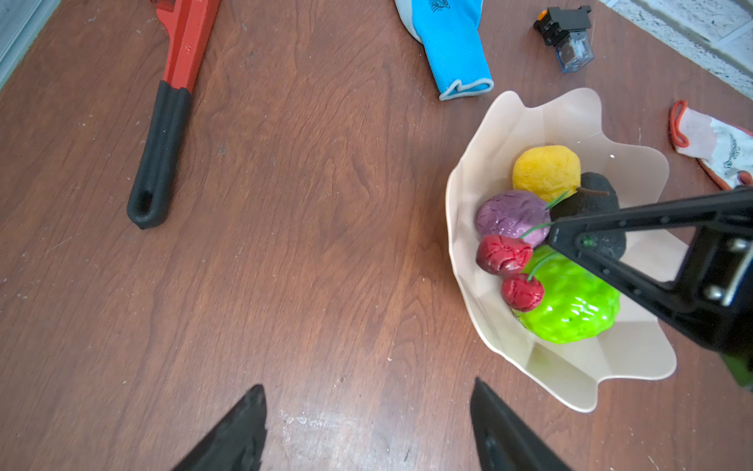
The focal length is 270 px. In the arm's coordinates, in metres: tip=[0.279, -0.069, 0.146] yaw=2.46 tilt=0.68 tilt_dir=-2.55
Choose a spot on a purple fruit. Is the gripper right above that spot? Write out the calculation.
Purple fruit: pixel (513, 211)
Where the gripper would land: (330, 337)
Offset right in the image: about 0.146 m
Offset up in the image: about 0.096 m
Image right, in the arm's axes = (cos(yaw), sin(yaw)) = (cos(2.46), sin(2.46)) = (-0.777, 0.630)
Image up, in the arm's axes = (-sin(yaw), cos(yaw)) = (-0.630, -0.777)
Move = offset right * image right + offset up * image up = 0.146 * (-0.777, 0.630) + 0.096 * (-0.630, -0.777) = (-0.174, 0.017) m
Target = tip + move = (0.279, -0.069) + (-0.174, 0.017) = (0.105, -0.052) m
Length of the move = sqrt((-0.174)^2 + 0.017^2) = 0.175 m
Lined up (within 0.02 m)? 0.175 >= 0.02, so no
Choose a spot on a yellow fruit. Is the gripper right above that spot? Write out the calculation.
Yellow fruit: pixel (547, 167)
Where the gripper would land: (330, 337)
Offset right in the image: about 0.186 m
Offset up in the image: about 0.136 m
Image right, in the arm's axes = (cos(yaw), sin(yaw)) = (cos(2.46), sin(2.46)) = (-0.777, 0.630)
Image up, in the arm's axes = (-sin(yaw), cos(yaw)) = (-0.630, -0.777)
Move = offset right * image right + offset up * image up = 0.186 * (-0.777, 0.630) + 0.136 * (-0.630, -0.777) = (-0.230, 0.012) m
Target = tip + move = (0.279, -0.069) + (-0.230, 0.012) = (0.049, -0.057) m
Length of the move = sqrt((-0.230)^2 + 0.012^2) = 0.230 m
Lined up (within 0.02 m)? 0.230 >= 0.02, so no
